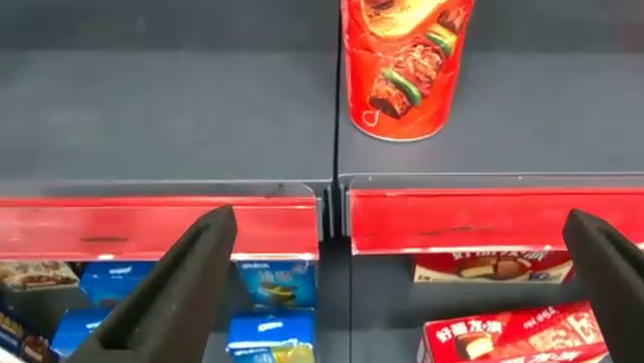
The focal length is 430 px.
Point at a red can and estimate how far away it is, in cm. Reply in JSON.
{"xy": [402, 32], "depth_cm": 21.2}
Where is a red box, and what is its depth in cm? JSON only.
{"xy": [483, 351], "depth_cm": 49.7}
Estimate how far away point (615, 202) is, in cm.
25.0
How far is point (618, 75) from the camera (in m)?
0.306
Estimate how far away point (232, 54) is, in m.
0.324
